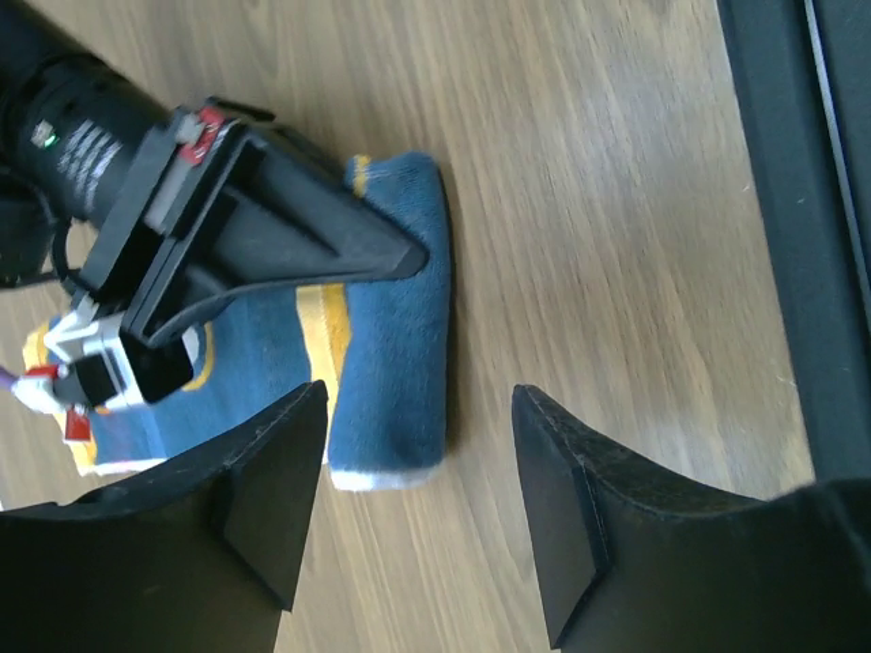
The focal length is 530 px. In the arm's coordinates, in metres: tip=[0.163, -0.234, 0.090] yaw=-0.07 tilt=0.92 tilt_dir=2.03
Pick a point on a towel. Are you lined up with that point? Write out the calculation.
Towel: at (373, 339)
Spot straight below the gripper: (529, 352)
Error right in the image ≈ -0.052 m
Error up in the image ≈ 0.006 m
Image right, in the arm's axes = (cos(yaw), sin(yaw)) = (cos(-0.07), sin(-0.07)) = (0.998, -0.070)
Image up, in the arm's axes = (-sin(yaw), cos(yaw)) = (0.070, 0.998)
Move = error right × image right + error up × image up = -0.052 × (0.998, -0.070) + 0.006 × (0.070, 0.998) = (-0.051, 0.010) m
New position = tip + move = (0.163, -0.234) + (-0.051, 0.010) = (0.112, -0.224) m
Distance to move = √((-0.051)² + 0.010²) = 0.052 m
Lined up (within 0.02 m)? 0.052 ≥ 0.02, so no
